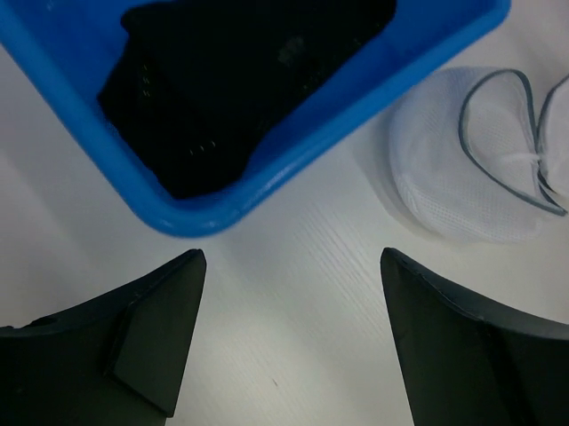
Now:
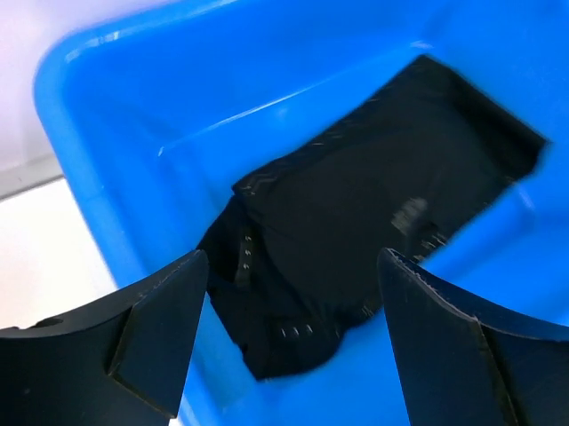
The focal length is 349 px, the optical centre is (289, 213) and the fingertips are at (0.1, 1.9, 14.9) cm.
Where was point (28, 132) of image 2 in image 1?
out of view
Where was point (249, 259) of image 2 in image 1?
[149, 87]
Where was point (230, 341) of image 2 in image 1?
[144, 166]
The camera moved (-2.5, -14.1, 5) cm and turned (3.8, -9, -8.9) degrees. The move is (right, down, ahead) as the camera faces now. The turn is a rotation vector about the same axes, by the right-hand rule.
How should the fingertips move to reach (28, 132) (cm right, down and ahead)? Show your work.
Same point in image 1: out of view, so can't triangulate
Depth by eye ~ 26.5 cm
Right of the camera ~ -20.1 cm
Down from the camera ~ -6.3 cm
From the fingertips = (right, down, depth) - fingertips = (-20.1, -6.3, 26.5) - (0.1, 1.9, 14.9) = (-20.2, -8.2, 11.6) cm
Between the fingers? no
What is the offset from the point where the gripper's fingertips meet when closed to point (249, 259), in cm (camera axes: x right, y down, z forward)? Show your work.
Same point in image 1: (149, 87)
Lens distortion: small
With the camera's turn undone = (149, 87) rotated by (-3.8, 9, 8.9) degrees = (229, 103)
Shift in y = 103 - 259 = -156 px
Pixels from centre = 103 - 213 = -110 px
Depth = (focal length * move down - pixels from centre * move ahead) / shift = (349 * (-14.1) - (-110) * 5) / (-156) = (-4920.9 - (-550)) / (-156) = -4370.9 / (-156) = 28.0 cm
Right of the camera = (x - centre x) * depth / focal length = (249 - 289) * 28.0 / 349 = -3.2 cm
Down from the camera = (y - centre y) * depth / focal length = (259 - 213) * 28.0 / 349 = 3.7 cm
From the fingertips = (right, down, depth) - fingertips = (-3.2, 3.7, 28.0) - (0.1, 1.9, 14.9) = (-3.3, 1.8, 13.1) cm
Between the fingers? no
